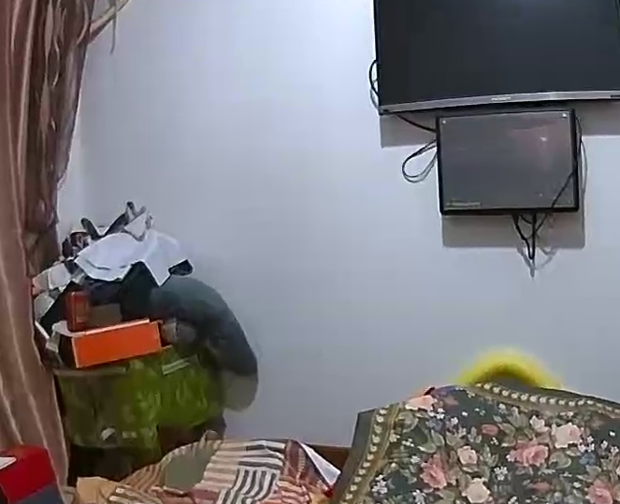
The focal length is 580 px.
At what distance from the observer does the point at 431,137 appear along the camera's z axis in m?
1.696

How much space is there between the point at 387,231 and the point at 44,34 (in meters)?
1.635

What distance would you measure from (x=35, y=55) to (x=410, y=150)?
1.577 meters

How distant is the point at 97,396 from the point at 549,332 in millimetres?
1423

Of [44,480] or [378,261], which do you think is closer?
[44,480]

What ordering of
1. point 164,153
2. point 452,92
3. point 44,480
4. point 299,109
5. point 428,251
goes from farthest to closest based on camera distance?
point 164,153
point 299,109
point 428,251
point 452,92
point 44,480

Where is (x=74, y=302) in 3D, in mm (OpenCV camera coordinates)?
(-785, 138, 1802)

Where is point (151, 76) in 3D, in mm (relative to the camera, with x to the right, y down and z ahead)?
(-640, -708, 2178)

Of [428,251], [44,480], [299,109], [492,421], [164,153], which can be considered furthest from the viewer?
[164,153]

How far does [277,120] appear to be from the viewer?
6.320 feet

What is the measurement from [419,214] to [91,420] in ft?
4.106

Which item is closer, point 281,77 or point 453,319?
point 453,319

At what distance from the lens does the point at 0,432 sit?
1.698m

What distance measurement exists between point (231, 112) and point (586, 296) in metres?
1.329

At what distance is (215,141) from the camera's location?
2040 millimetres

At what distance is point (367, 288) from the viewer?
1813 mm

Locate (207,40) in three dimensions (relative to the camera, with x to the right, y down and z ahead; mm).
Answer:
(-404, -797, 2055)

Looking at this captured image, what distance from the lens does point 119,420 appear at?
1718 mm

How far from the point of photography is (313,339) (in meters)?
1.909

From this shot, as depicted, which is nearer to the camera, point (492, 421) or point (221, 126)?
point (492, 421)

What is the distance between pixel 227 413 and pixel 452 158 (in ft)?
4.031

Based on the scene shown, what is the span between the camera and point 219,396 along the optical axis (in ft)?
6.687

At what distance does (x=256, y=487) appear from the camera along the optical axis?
46.38 inches
